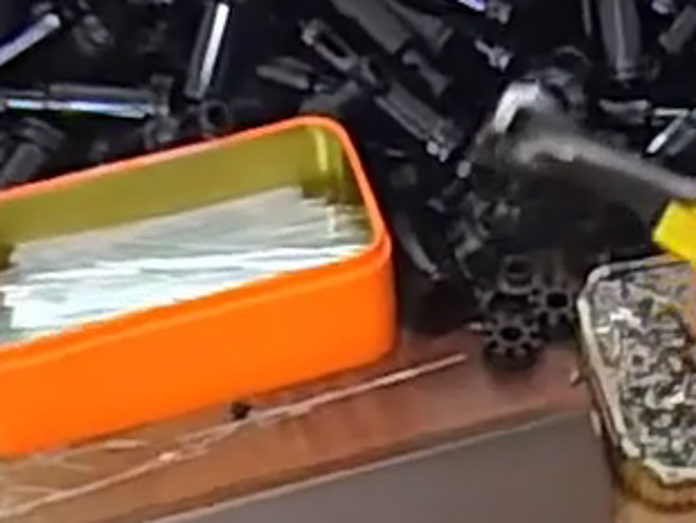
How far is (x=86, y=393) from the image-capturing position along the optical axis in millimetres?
494

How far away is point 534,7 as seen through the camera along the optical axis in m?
0.59

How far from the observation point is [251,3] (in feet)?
1.80

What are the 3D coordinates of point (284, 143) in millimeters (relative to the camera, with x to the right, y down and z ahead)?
(-22, -41, 536)

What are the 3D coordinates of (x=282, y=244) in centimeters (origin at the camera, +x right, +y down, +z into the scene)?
(-2.3, -0.6, 55.0)

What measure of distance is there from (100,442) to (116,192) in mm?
89

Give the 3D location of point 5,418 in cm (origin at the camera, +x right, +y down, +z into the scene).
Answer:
(-10.8, 4.9, 48.8)

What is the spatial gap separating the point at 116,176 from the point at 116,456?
0.324 feet

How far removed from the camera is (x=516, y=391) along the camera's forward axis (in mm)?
501

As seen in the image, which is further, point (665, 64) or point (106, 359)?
point (665, 64)

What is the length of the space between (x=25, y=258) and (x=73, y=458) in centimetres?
7.6

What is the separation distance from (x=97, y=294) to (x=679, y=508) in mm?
214

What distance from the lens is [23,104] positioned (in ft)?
1.86

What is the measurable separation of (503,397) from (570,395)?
0.02 m

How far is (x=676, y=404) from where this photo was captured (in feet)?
1.54

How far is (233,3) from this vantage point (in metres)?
0.55

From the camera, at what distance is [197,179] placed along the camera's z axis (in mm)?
539

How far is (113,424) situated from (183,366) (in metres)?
0.03

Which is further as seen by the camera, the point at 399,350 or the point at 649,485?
the point at 399,350

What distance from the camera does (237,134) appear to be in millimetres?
525

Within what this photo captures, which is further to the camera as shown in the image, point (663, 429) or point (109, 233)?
point (109, 233)
